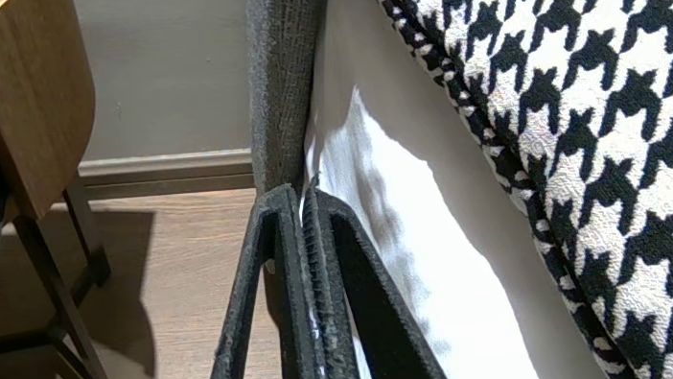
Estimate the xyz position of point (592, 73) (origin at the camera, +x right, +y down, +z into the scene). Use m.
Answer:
(0.077, -0.035, 0.207)

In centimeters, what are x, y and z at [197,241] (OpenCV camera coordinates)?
(-30.5, 11.3, 132.0)

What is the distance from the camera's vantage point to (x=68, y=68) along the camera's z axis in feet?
1.343

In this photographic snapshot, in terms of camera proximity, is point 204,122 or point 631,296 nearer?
point 631,296

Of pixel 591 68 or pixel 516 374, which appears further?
pixel 516 374

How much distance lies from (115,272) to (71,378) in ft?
0.840

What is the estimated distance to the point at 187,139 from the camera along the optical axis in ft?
4.142

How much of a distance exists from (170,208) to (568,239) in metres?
1.264

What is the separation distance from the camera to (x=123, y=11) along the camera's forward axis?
89.3 cm

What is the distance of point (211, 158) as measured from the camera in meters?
1.331

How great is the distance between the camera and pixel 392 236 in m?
0.378

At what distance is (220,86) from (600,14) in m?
1.041

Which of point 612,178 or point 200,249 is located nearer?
point 612,178

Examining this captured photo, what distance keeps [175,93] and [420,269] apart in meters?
0.929

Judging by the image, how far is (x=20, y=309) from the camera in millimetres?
1002

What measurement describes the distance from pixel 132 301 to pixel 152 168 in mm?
303

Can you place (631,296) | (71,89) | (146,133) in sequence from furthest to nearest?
(146,133), (71,89), (631,296)

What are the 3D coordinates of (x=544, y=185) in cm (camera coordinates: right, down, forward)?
(6.5, -0.1, 21.0)

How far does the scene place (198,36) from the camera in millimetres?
1056

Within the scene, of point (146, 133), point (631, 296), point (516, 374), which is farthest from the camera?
point (146, 133)

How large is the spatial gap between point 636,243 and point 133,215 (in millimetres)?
1291

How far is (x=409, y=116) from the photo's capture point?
0.365 metres

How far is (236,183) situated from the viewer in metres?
1.402
